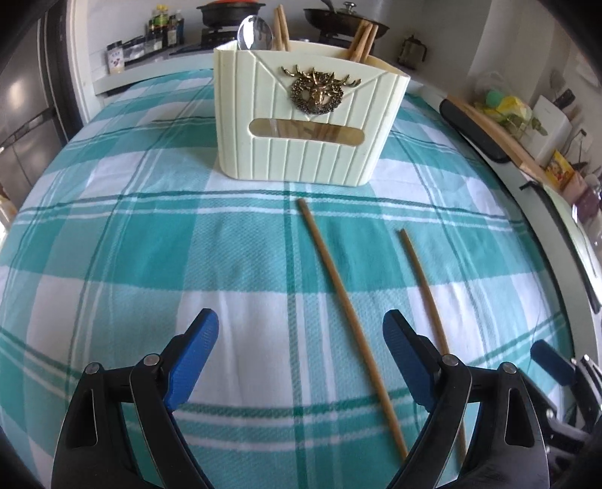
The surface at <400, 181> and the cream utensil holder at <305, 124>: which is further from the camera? The surface at <400, 181> is more distant.
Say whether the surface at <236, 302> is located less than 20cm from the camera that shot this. Yes
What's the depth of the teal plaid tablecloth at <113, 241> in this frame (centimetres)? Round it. Around 16cm.
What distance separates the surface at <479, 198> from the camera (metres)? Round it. Maybe 0.27m.
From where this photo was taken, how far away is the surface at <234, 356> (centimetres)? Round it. 13cm, roughly.
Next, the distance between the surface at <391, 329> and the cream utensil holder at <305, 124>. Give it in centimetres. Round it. Looks like 16cm.
